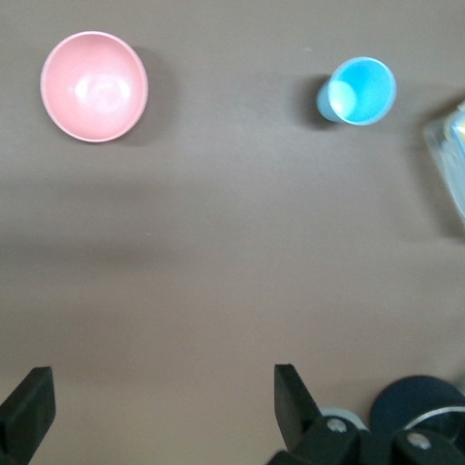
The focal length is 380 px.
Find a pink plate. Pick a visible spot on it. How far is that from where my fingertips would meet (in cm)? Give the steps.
Where the fingertips would meet: at (165, 370), depth ≈ 16.4 cm
Pink plate: at (94, 77), depth ≈ 51.1 cm
Forward = object depth − fingertip depth = 51.1 − 16.4 = 34.7 cm
Right of the fingertips ≈ -12.1 cm
Down from the fingertips ≈ -27.4 cm
Total distance = √(forward² + right² + down²) = √(34.7² + (-12.1)² + (-27.4)²) = 45.8 cm
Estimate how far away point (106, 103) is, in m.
0.52
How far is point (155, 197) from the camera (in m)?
0.56
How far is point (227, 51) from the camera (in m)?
0.51
